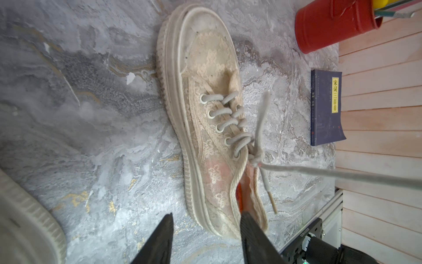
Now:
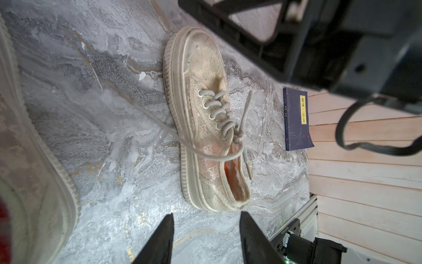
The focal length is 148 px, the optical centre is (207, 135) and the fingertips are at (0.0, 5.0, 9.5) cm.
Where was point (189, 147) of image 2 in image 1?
[192, 167]
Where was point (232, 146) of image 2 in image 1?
[247, 170]
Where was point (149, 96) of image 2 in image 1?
[142, 103]
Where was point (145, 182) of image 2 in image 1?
[143, 205]
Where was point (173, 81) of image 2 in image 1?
[169, 83]
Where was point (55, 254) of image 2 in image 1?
out of view
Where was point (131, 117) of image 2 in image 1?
[120, 132]
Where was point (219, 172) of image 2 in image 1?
[229, 200]
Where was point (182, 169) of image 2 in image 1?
[186, 186]
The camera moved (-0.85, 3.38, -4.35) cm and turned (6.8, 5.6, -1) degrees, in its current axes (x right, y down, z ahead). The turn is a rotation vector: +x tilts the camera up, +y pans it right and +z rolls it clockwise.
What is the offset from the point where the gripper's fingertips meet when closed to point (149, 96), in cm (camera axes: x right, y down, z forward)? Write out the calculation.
Match in image 1: (142, 103)
Lens distortion: small
Without the rotation = (142, 103) rotated by (-6.8, -5.6, 1) degrees = (126, 119)
Parallax in x = 126 - 149 = -23 px
Pixels from centre = 126 - 207 = -81 px
Depth = (focal length * move right - pixels from centre * move ahead) / parallax = (148 * (-0.85) - (-81) * (-4.35)) / (-23) = (-125.8 - 352.35) / (-23) = -478.15 / (-23) = 20.8 cm
Right of the camera ~ -8.1 cm
Down from the camera ~ -5.1 cm
From the fingertips = (right, down, depth) - fingertips = (-8.1, -5.1, 20.8) - (0.0, 5.0, 9.5) = (-8.1, -10.1, 11.3) cm
Between the fingers? no
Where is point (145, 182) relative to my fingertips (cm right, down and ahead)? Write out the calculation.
Match in image 1: (143, 205)
Lens distortion: small
Without the rotation = (143, 205) rotated by (-6.8, -5.6, 1) degrees = (118, 231)
Parallax in y = 231 - 182 = 49 px
Pixels from centre = 231 - 135 = 96 px
Depth = (focal length * move down - pixels from centre * move ahead) / parallax = (148 * 3.38 - 96 * (-4.35)) / 49 = (500.24 - (-417.6)) / 49 = 917.84 / 49 = 18.7 cm
Right of the camera ~ -7.8 cm
Down from the camera ~ 5.5 cm
From the fingertips = (right, down, depth) - fingertips = (-7.8, 5.5, 18.7) - (0.0, 5.0, 9.5) = (-7.8, 0.5, 9.2) cm
Between the fingers? no
